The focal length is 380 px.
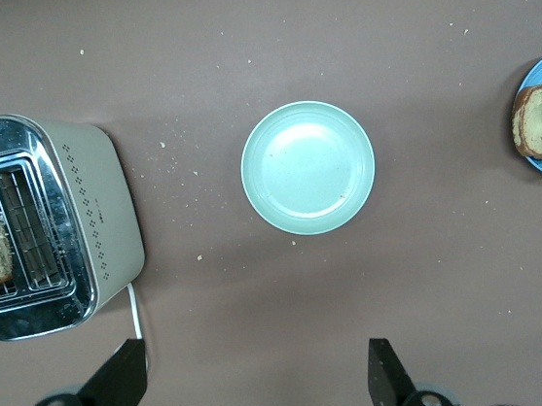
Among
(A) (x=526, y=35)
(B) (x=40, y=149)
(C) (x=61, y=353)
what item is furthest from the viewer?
(C) (x=61, y=353)

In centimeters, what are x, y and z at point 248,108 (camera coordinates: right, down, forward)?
(-3.3, -14.3, 57.0)

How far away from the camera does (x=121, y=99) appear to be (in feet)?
1.87

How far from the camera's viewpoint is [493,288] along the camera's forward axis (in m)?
0.60

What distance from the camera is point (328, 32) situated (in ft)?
1.81

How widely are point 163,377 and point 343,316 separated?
0.32 m

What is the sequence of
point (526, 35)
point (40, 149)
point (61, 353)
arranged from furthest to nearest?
point (61, 353) > point (526, 35) > point (40, 149)

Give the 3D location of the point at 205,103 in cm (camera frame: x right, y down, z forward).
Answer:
(-9.8, -15.0, 57.0)

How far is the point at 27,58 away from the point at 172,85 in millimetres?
217

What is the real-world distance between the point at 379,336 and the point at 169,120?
0.48 m

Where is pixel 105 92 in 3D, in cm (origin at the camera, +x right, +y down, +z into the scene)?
(-24.8, -16.6, 57.0)

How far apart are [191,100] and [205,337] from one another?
1.248 feet

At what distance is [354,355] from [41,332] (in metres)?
0.46

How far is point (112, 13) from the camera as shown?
55.4 centimetres

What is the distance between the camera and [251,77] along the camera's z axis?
1.847ft

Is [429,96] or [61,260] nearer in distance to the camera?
[61,260]

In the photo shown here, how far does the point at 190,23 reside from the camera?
1.818 feet

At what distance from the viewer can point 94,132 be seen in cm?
52.9

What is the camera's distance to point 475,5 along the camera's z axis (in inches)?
21.34

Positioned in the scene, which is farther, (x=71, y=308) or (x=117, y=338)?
(x=117, y=338)

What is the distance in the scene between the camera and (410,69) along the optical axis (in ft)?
1.82

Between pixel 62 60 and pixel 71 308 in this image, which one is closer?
pixel 71 308

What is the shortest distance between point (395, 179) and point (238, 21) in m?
0.33
